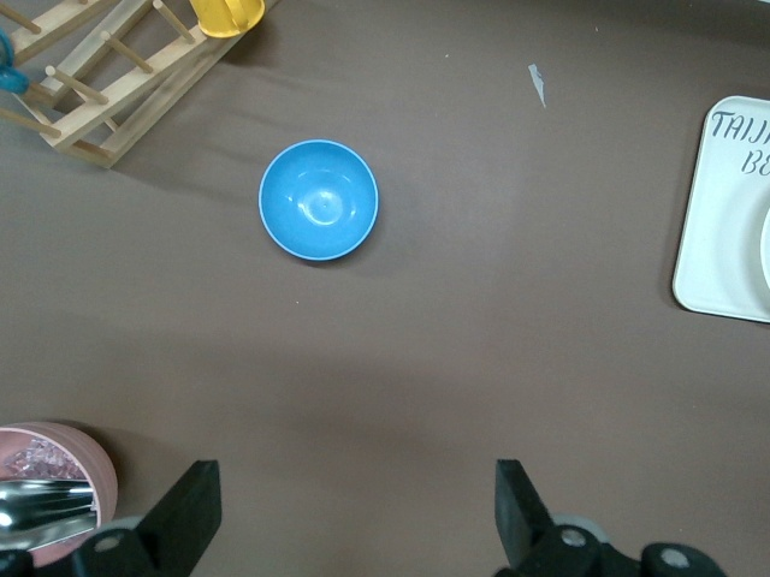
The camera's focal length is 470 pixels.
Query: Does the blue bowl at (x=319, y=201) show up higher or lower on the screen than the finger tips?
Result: higher
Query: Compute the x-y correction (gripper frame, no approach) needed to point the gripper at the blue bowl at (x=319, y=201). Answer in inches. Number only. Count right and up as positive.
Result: (-2.9, 5.4)
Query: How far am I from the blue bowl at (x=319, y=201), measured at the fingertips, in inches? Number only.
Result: 17.2
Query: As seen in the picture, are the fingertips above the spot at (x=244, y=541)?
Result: yes
